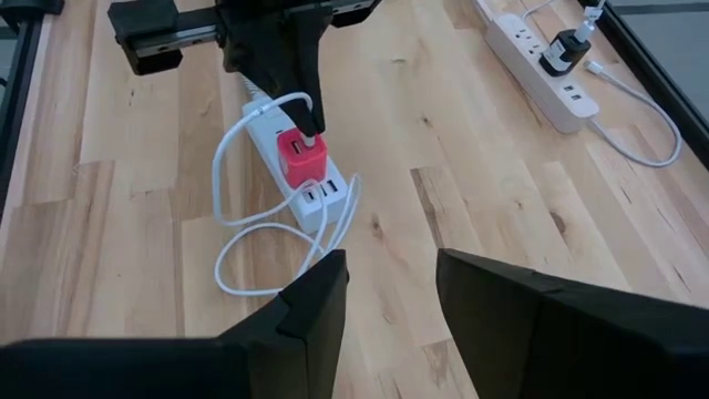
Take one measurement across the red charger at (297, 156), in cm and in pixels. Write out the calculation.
Actual size ≈ 3.7 cm
Opposite edges: (281, 162), (326, 148)
Size in pixels = √((326 - 281)² + (162 - 148)²) = 47 px
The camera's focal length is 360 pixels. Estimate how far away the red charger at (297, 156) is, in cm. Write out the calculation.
Distance = focal length · actual size / size in pixels = 360 · 3.7 / 47 = 28.3 cm
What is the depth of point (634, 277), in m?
0.343
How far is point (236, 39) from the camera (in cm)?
23.0
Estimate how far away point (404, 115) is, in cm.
40.6
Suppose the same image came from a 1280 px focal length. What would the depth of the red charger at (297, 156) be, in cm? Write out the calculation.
Distance = focal length · actual size / size in pixels = 1280 · 3.7 / 47 = 100.8 cm
